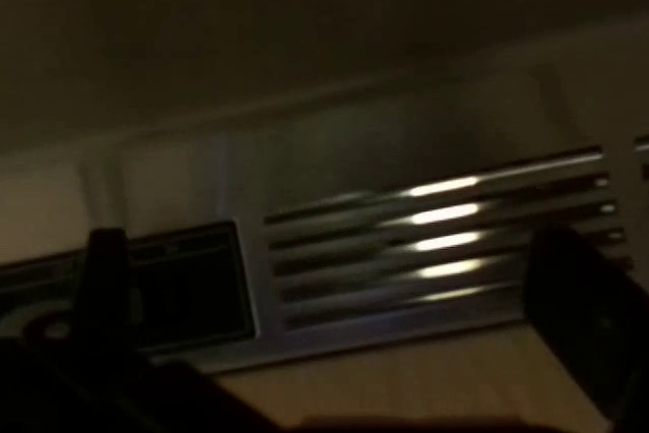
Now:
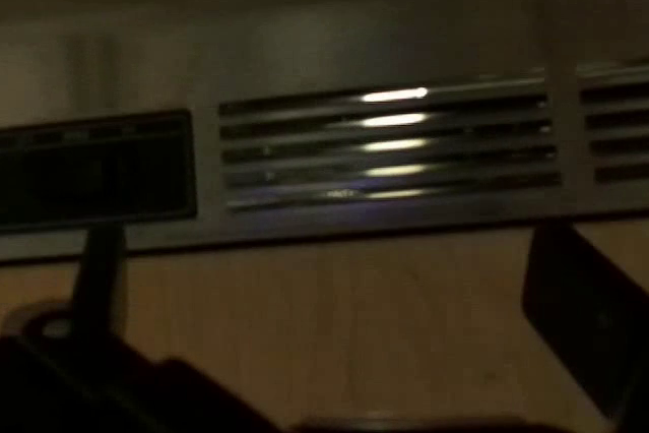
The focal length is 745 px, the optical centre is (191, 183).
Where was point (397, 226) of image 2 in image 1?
[465, 325]
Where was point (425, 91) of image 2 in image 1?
[475, 180]
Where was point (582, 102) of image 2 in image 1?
[644, 177]
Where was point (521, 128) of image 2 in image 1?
[583, 211]
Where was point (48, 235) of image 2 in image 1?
hidden
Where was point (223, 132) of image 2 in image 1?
[272, 242]
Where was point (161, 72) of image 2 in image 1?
[197, 185]
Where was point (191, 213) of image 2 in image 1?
[249, 333]
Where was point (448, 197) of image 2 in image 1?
[512, 291]
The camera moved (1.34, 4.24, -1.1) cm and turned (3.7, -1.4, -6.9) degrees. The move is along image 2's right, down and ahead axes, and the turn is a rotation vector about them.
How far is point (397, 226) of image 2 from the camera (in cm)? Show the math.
Same point in image 1: (465, 325)
Lens distortion: small
With the camera's turn undone = (465, 325) rotated by (-3.7, 1.4, 6.9) degrees = (468, 411)
Disparity in y = 411 − 226 = 185 px
Pixels from centre = 411 − 183 = 228 px
Depth = (focal length × move down − pixels from centre × move ahead) / disparity = (745 × 4.24 − 228 × (-1.1)) / 185 = (3158.8 − (-250.8)) / 185 = 3409.6 / 185 = 18.4 cm
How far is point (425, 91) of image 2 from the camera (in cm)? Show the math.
Same point in image 1: (475, 180)
Lens distortion: small
With the camera's turn undone = (475, 180) rotated by (-3.7, 1.4, 6.9) degrees = (492, 264)
Disparity in y = 264 − 91 = 173 px
Pixels from centre = 264 − 183 = 81 px
Depth = (focal length × move down − pixels from centre × move ahead) / disparity = (745 × 4.24 − 81 × (-1.1)) / 173 = (3158.8 − (-89.1)) / 173 = 3247.9 / 173 = 18.8 cm
